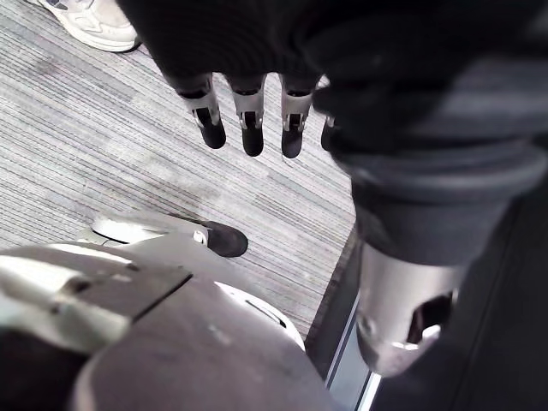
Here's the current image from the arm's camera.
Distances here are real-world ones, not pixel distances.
- Give me the direct distance from the spot at (527, 173) to the spot at (139, 89). A rough figure will do.
- I'd say 618mm.
- Give me the direct distance from the spot at (142, 296) to the spot at (79, 271). A rough figure will do.
- I'd say 27mm.
- Give me the direct distance from the spot at (386, 222) to the spot at (288, 242). A rough figure will do.
- I'd say 540mm.
